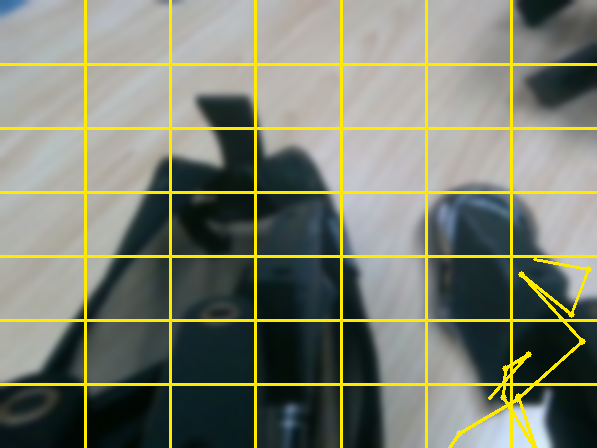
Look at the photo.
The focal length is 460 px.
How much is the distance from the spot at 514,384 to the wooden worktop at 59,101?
It comes to 0.31 meters.

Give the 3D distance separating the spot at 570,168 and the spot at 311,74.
The distance is about 0.16 meters.

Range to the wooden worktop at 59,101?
0.30 meters or so.

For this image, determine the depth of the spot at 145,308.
I'd estimate 0.22 meters.

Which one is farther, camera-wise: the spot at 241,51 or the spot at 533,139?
The spot at 241,51 lies farther out.

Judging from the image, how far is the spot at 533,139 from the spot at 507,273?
About 0.20 meters.

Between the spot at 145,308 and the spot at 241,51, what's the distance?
Straight line: 0.19 meters.

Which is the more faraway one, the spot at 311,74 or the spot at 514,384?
the spot at 311,74

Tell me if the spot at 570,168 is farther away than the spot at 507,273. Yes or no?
Yes

